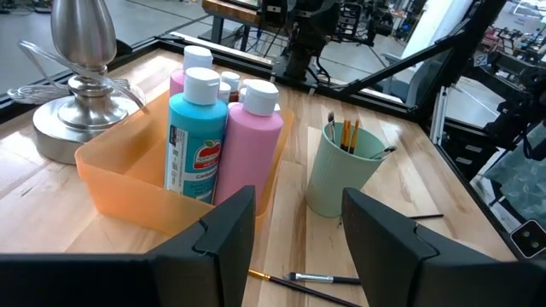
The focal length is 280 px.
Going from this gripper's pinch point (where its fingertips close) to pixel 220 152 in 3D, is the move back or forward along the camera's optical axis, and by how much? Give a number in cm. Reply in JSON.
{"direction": "forward", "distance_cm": 16.8}

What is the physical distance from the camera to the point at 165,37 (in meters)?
0.744

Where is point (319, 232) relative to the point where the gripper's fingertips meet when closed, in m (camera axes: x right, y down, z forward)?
(0.046, 0.076, 0.235)

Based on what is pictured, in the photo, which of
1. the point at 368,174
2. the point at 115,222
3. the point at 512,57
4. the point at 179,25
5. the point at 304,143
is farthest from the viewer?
the point at 179,25

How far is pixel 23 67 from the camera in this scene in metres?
2.046

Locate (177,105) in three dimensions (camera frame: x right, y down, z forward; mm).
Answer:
(-82, -43, 235)

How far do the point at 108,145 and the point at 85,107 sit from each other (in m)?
0.076

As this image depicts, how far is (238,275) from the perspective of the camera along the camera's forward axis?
7.9 centimetres

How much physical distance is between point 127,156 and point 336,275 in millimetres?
283

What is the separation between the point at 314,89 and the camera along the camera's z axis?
0.730 metres

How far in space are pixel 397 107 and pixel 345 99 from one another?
0.508 ft

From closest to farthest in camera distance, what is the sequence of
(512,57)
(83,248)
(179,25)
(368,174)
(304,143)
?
(83,248)
(368,174)
(304,143)
(512,57)
(179,25)

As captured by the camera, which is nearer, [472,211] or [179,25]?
[472,211]

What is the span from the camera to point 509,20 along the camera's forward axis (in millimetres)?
3126

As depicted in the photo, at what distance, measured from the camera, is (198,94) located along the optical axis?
0.229 meters

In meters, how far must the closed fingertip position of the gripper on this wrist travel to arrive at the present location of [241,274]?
0.038

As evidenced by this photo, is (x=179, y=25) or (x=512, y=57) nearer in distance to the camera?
(x=512, y=57)

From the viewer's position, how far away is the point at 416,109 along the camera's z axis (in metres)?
0.754

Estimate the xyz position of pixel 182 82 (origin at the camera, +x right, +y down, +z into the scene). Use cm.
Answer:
(-9.1, -7.3, 27.1)

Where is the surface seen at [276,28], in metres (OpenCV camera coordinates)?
(0.004, -0.259, 0.559)

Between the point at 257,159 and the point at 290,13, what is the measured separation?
346 mm

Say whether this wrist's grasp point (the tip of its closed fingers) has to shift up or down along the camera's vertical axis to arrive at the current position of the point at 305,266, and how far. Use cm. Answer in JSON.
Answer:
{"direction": "down", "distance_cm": 10.1}

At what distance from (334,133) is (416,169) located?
27.9 centimetres

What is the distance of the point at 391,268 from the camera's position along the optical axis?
0.070 m

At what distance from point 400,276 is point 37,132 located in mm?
400

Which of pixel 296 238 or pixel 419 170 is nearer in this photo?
pixel 296 238

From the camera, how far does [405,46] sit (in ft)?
12.651
